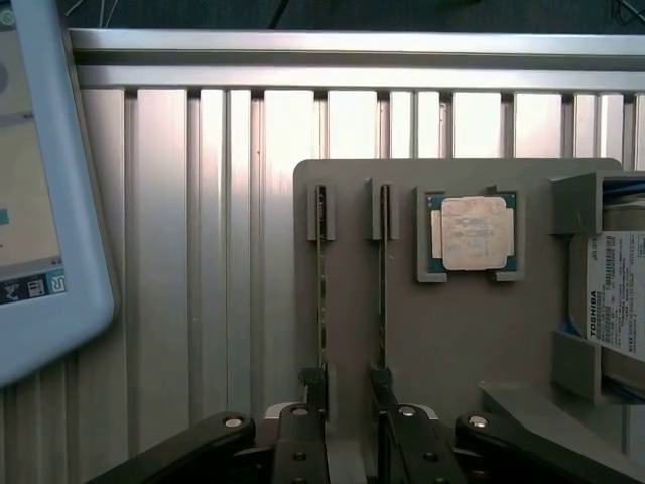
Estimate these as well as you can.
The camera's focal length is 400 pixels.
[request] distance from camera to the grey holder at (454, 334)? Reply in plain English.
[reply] The camera is 9.7 in from the grey holder at (454, 334).
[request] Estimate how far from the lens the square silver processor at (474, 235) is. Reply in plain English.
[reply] Close to 9.2 in.
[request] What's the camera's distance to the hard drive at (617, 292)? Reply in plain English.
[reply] Around 7.9 in.
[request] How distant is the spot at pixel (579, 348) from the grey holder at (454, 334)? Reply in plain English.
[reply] 2.7 in or so.
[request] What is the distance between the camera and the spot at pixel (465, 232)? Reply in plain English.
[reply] I'd estimate 9.2 in.
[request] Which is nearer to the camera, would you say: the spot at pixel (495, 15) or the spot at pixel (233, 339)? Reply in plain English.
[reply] The spot at pixel (233, 339).
